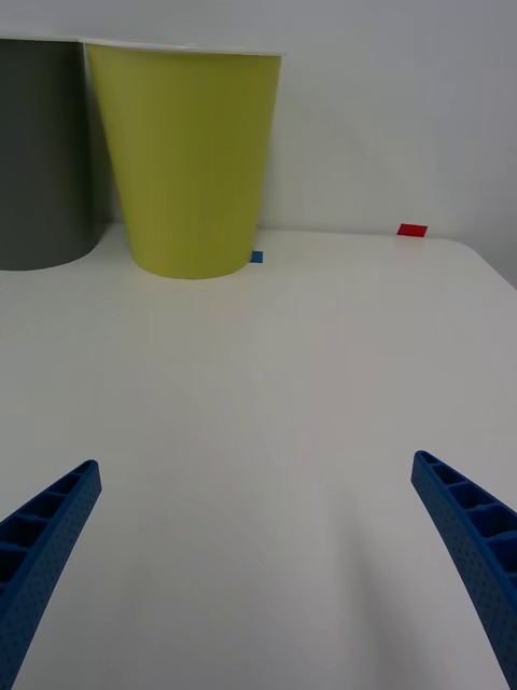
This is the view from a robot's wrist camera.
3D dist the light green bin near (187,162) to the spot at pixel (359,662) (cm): 41.1
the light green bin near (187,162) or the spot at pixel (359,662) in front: spot at pixel (359,662)
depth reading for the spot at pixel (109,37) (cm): 50.6
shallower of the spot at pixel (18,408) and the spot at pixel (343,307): spot at pixel (18,408)
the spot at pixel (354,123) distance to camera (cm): 56.6
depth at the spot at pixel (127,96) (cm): 37.8
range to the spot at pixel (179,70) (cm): 35.6
